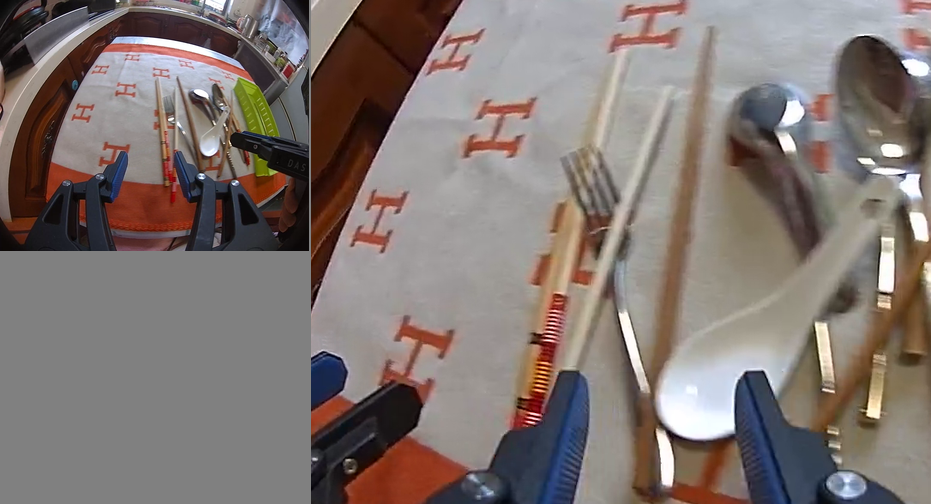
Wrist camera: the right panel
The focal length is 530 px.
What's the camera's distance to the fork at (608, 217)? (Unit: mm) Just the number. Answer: 253
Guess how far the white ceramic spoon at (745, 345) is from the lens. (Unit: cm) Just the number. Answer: 20.0
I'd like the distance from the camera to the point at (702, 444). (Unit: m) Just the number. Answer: 0.192
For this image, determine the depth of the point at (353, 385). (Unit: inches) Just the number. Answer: 11.3
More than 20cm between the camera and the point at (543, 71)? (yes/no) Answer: yes
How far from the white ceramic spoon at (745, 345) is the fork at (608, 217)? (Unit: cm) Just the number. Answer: 9.3
